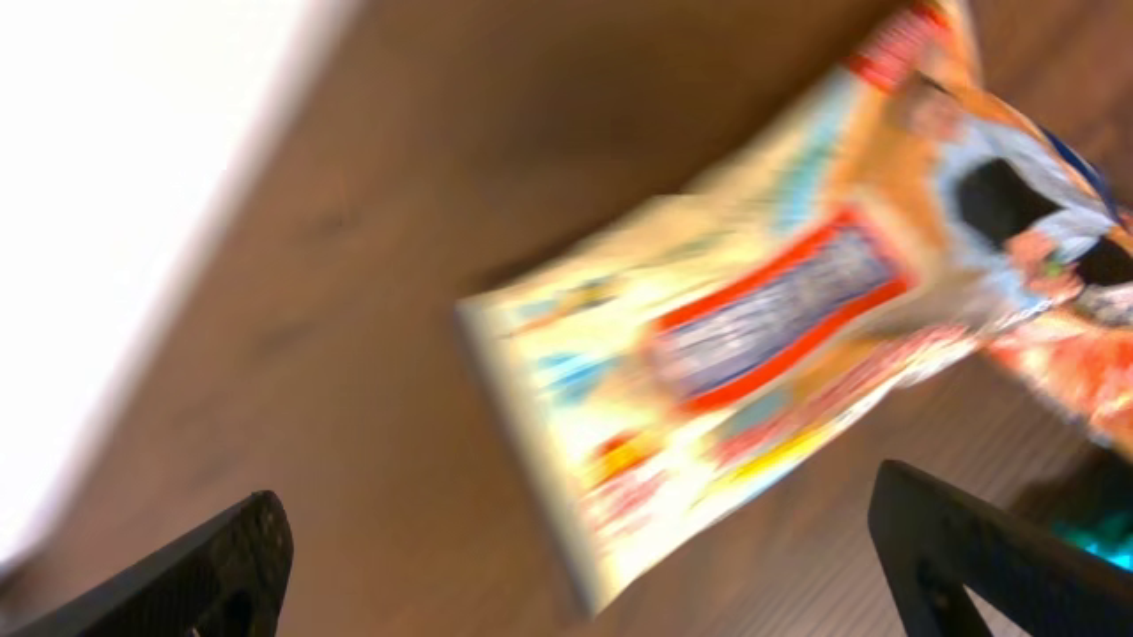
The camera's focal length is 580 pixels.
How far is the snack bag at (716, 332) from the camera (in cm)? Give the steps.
Actual size ≈ 23.6 cm
Endpoints: (526, 458), (1031, 124)
Size in the image = √((1031 - 526)² + (458 - 124)²) = 605 px
Distance = focal length × actual size / size in the image = 580 × 23.6 / 605 = 22.6 cm
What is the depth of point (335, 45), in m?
0.332
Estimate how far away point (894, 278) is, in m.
0.218
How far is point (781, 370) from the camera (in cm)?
23.3
